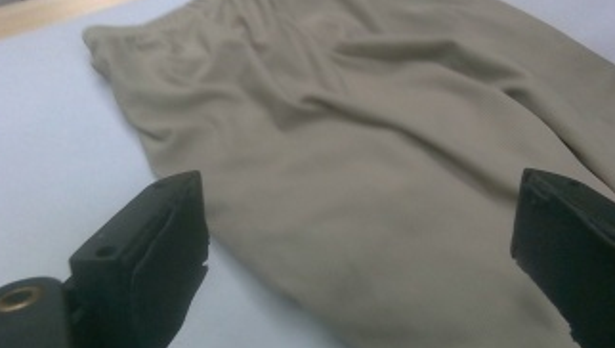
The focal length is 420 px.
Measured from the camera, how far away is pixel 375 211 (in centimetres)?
21.4

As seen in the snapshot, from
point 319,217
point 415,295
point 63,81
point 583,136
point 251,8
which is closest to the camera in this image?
point 415,295

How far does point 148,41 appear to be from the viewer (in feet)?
0.986

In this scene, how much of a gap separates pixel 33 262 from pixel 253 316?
0.108 metres

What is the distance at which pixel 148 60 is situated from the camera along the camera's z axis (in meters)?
0.290

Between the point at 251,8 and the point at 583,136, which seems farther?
the point at 251,8

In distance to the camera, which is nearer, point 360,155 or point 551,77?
point 360,155

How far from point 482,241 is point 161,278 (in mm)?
172

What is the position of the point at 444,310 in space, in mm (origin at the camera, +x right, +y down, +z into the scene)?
(60, 60, 182)

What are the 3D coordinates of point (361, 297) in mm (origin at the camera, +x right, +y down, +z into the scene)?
(25, 55, 186)

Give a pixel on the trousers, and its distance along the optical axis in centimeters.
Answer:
(373, 130), 24.0 centimeters

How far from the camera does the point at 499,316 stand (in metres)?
0.180

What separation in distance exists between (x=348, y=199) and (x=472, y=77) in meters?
0.128

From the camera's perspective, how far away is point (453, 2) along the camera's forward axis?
34.7 cm

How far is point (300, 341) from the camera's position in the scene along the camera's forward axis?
0.573 feet

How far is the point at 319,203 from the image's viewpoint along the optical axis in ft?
0.711

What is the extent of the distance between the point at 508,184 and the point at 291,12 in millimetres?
210

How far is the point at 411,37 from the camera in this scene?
295 millimetres
